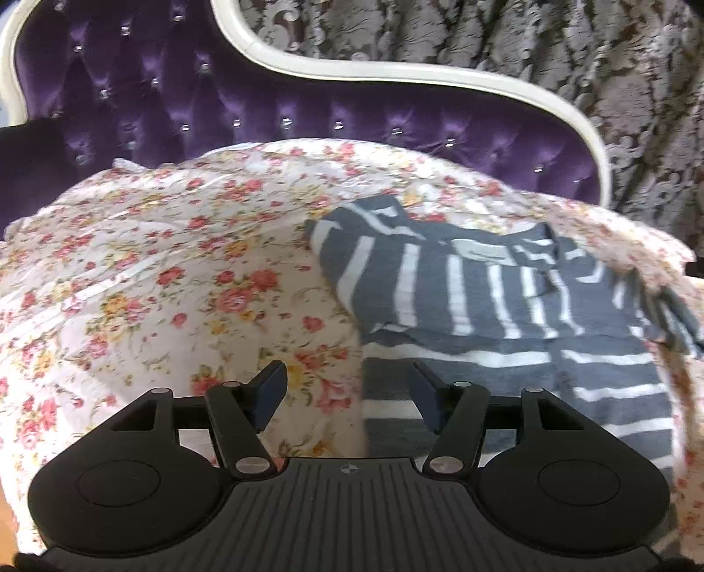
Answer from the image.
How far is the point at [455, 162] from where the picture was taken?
Roughly 51.0 centimetres.
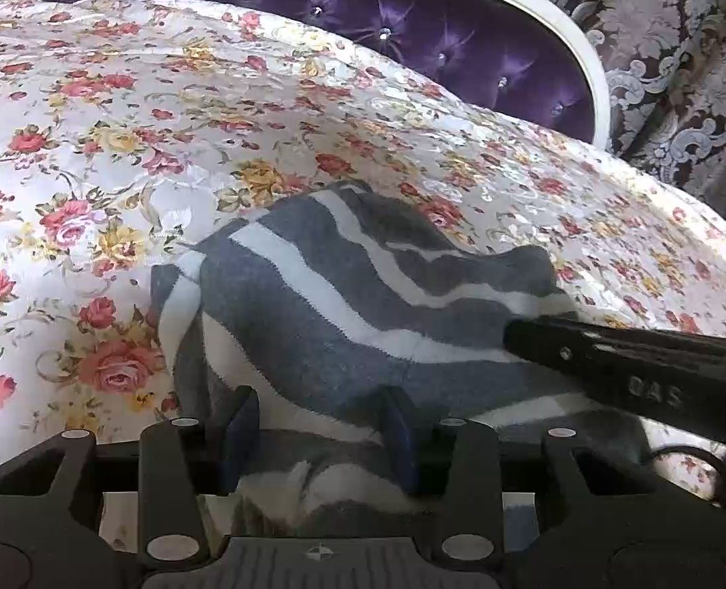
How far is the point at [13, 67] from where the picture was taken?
Roughly 27.2 centimetres.
